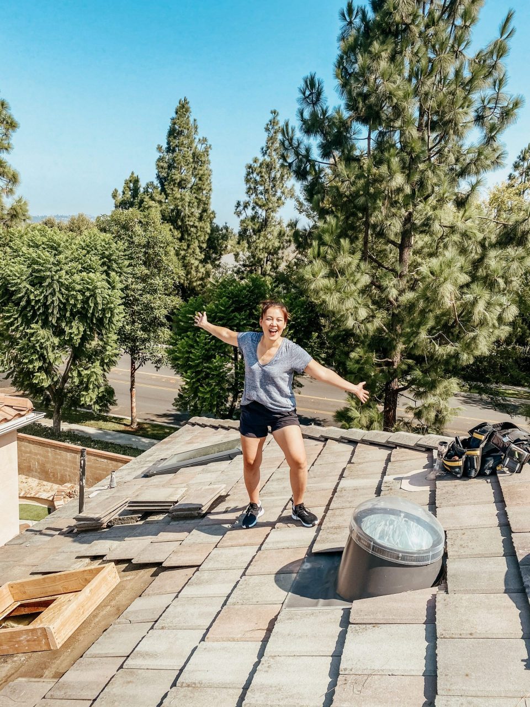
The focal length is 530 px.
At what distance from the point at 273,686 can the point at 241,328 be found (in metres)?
16.2

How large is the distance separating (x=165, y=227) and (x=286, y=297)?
12715 mm

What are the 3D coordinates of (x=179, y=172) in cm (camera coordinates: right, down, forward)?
(-569, -1207, 3566)

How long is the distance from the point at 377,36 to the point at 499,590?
42.0 feet

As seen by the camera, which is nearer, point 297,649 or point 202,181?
point 297,649

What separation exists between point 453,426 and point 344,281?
1370 centimetres

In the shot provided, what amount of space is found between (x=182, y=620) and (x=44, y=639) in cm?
100

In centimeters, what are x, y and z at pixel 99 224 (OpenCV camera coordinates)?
(-766, -597, 2477)

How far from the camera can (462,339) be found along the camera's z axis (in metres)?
12.5

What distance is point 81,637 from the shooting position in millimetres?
3744

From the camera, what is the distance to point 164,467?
24.8 ft

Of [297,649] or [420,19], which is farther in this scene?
[420,19]

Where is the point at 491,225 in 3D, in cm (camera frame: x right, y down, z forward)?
(549, -310, 1295)

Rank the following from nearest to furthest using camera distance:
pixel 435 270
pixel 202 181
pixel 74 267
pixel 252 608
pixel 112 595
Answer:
pixel 252 608 < pixel 112 595 < pixel 435 270 < pixel 74 267 < pixel 202 181

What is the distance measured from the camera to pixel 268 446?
280 inches

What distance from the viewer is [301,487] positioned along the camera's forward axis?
441 cm

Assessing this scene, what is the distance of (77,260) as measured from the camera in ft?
65.5

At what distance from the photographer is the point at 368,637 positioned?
2.73 metres

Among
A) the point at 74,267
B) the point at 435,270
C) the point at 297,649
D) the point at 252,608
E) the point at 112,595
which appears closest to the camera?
the point at 297,649

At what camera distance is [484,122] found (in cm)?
1263

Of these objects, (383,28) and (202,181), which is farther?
(202,181)

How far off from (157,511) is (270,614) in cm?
262

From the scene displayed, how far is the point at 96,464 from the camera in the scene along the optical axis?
17031 millimetres
